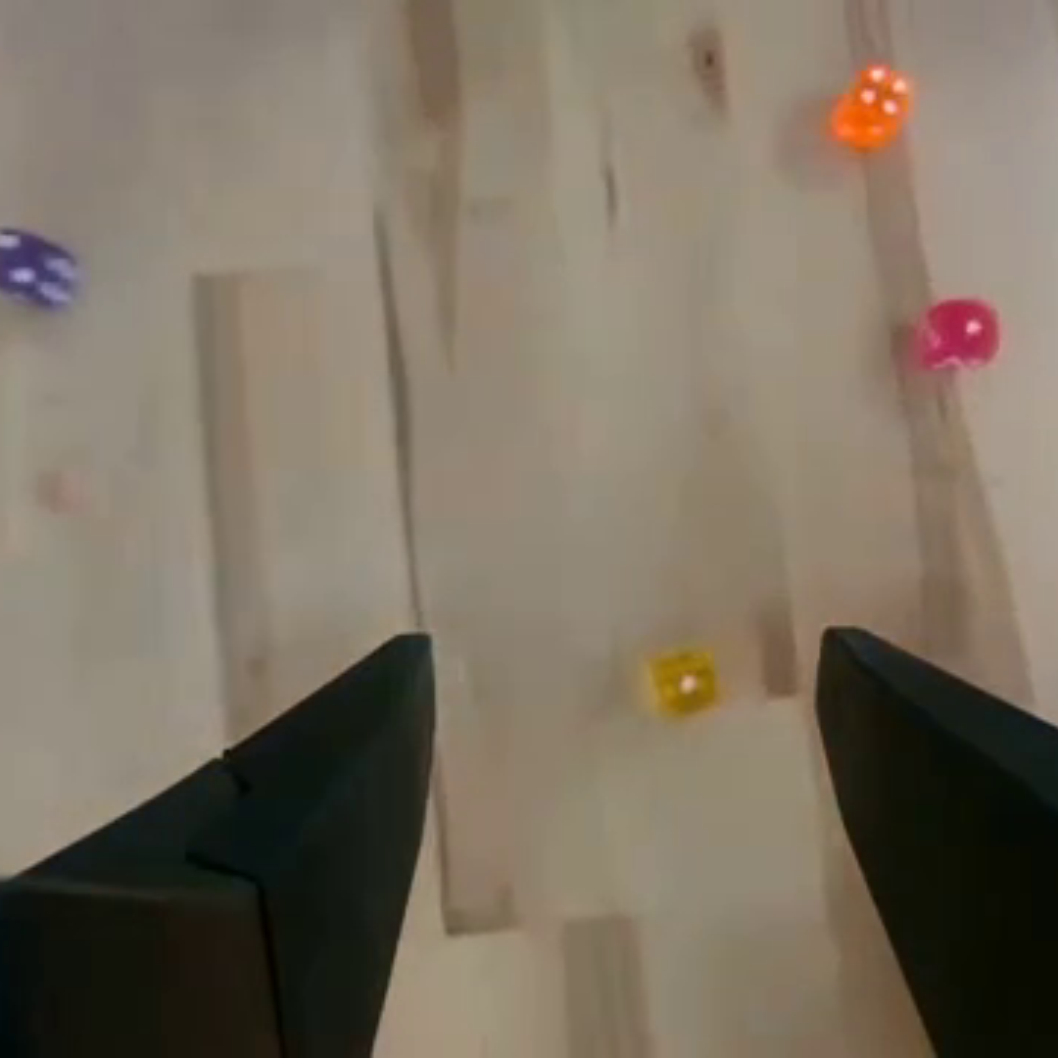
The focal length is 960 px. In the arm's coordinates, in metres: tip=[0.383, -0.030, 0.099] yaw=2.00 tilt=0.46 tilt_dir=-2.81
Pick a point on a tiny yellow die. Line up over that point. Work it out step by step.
Tiny yellow die: at (683, 674)
Spot straight below the gripper: (579, 653)
Gap right in the picture ≈ 0.023 m
Gap up in the picture ≈ -0.004 m
Picture right, in the arm's axes = (cos(yaw), sin(yaw)) = (cos(2.00), sin(2.00)) = (-0.416, 0.909)
Picture up, in the arm's axes = (-sin(yaw), cos(yaw)) = (-0.909, -0.416)
Move = gap right · picture right + gap up · picture up = 0.023 · (-0.416, 0.909) + (-0.004) · (-0.909, -0.416) = (-0.006, 0.023) m
Goal = tip + move = (0.383, -0.030) + (-0.006, 0.023) = (0.377, -0.007) m
Distance to move = √((-0.006)² + 0.023²) = 0.024 m
Lined up already (within 0.02 m)? 0.024 ≥ 0.02, so no
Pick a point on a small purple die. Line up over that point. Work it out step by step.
Small purple die: at (27, 263)
Spot straight below the gripper: (579, 653)
Gap right in the picture ≈ -0.121 m
Gap up in the picture ≈ 0.083 m
Picture right, in the arm's axes = (cos(yaw), sin(yaw)) = (cos(2.00), sin(2.00)) = (-0.416, 0.909)
Picture up, in the arm's axes = (-sin(yaw), cos(yaw)) = (-0.909, -0.416)
Move = gap right · picture right + gap up · picture up = -0.121 · (-0.416, 0.909) + 0.083 · (-0.909, -0.416) = (-0.025, -0.145) m
Goal = tip + move = (0.383, -0.030) + (-0.025, -0.145) = (0.358, -0.175) m
Distance to move = √((-0.025)² + (-0.145)²) = 0.147 m
Lined up already (within 0.02 m)? 0.147 ≥ 0.02, so no
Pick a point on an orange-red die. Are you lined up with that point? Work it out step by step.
Orange-red die: at (871, 113)
Spot straight below the gripper: (579, 653)
Gap right in the picture ≈ 0.068 m
Gap up in the picture ≈ 0.127 m
Picture right, in the arm's axes = (cos(yaw), sin(yaw)) = (cos(2.00), sin(2.00)) = (-0.416, 0.909)
Picture up, in the arm's axes = (-sin(yaw), cos(yaw)) = (-0.909, -0.416)
Move = gap right · picture right + gap up · picture up = 0.068 · (-0.416, 0.909) + 0.127 · (-0.909, -0.416) = (-0.144, 0.009) m
Goal = tip + move = (0.383, -0.030) + (-0.144, 0.009) = (0.239, -0.021) m
Distance to move = √((-0.144)² + 0.009²) = 0.144 m
Lined up (within 0.02 m)? 0.144 ≥ 0.02, so no
